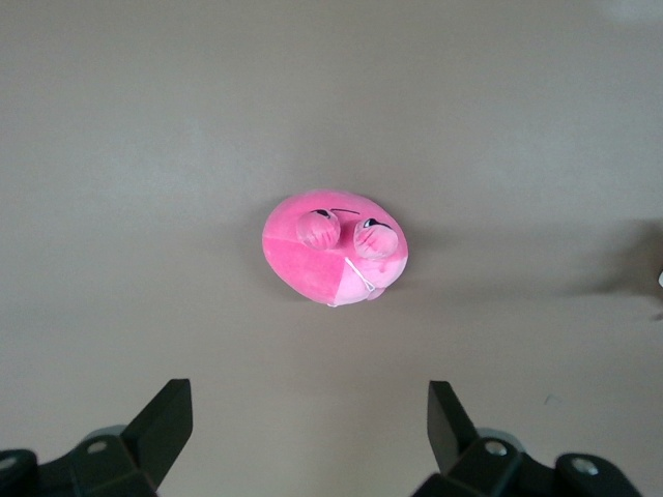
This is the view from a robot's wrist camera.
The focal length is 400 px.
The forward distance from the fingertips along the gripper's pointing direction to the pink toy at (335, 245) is 30.0 cm.
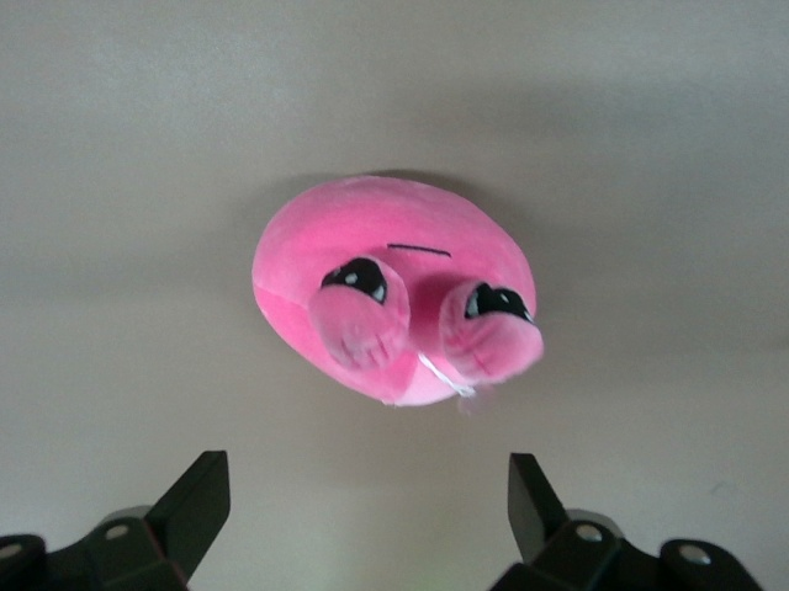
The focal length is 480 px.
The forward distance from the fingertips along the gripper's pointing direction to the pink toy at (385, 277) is 6.9 cm.
